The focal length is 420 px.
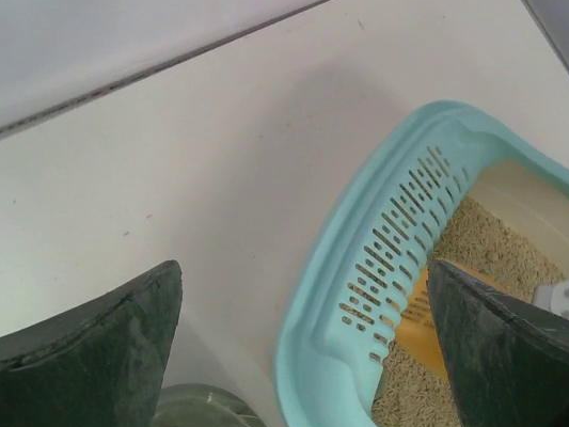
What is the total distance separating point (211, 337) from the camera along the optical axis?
1.143 ft

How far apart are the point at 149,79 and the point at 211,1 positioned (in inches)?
3.50

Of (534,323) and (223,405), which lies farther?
(223,405)

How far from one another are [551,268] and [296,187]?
0.311 m

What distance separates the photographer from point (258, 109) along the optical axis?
1.345ft

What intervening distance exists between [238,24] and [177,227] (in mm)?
209

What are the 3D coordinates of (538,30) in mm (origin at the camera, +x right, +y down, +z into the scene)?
(367, -265, 577)

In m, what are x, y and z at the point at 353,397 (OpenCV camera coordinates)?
(0.043, 0.115, 0.256)

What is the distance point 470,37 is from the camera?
0.528 meters

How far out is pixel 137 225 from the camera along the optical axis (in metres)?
0.352

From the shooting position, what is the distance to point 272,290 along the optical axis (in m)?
0.373

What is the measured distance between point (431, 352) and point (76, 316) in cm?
32.9

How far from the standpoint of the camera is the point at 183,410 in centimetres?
32.4

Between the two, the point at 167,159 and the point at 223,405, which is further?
the point at 167,159

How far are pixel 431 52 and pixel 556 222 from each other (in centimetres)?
24.6

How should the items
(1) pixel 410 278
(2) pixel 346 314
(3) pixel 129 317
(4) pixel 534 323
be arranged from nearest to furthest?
1. (4) pixel 534 323
2. (3) pixel 129 317
3. (2) pixel 346 314
4. (1) pixel 410 278

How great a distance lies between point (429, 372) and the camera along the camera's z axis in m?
0.385

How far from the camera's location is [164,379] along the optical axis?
1.087 feet

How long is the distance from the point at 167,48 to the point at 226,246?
7.24 inches

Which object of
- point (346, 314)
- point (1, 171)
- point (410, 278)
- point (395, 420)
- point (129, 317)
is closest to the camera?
point (129, 317)

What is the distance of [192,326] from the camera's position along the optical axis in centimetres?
34.6

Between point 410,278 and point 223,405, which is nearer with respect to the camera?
point 223,405

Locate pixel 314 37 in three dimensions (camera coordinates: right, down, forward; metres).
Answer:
(0.033, -0.190, 0.449)
